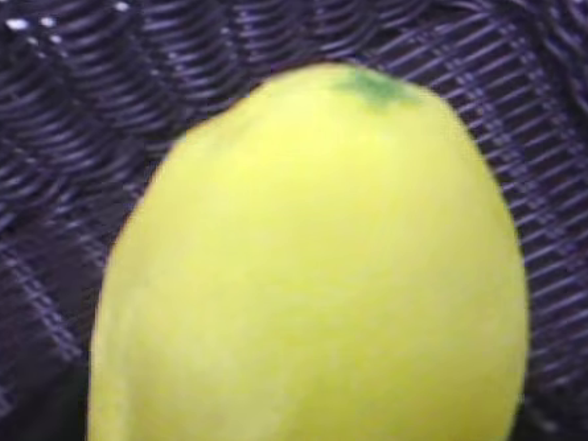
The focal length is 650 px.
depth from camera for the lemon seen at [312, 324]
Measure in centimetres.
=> 7.2cm
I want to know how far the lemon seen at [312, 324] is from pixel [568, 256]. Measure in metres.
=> 0.166m
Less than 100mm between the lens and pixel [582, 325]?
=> no
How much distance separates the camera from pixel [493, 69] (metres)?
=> 0.217m
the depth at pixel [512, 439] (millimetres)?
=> 94mm
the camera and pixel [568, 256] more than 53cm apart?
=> no
